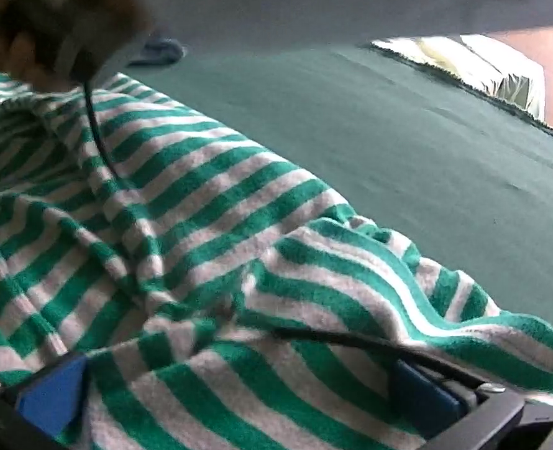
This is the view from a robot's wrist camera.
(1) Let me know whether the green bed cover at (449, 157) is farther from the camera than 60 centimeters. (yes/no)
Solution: no
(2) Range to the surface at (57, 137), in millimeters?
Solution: roughly 252 millimeters
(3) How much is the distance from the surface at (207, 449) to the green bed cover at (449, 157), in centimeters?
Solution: roughly 26.1 centimeters
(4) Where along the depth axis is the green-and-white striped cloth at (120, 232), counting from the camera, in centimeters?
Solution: roughly 20.2 centimeters
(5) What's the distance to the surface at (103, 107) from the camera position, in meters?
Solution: roughly 0.249 meters
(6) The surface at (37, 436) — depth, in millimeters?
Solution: roughly 71 millimeters
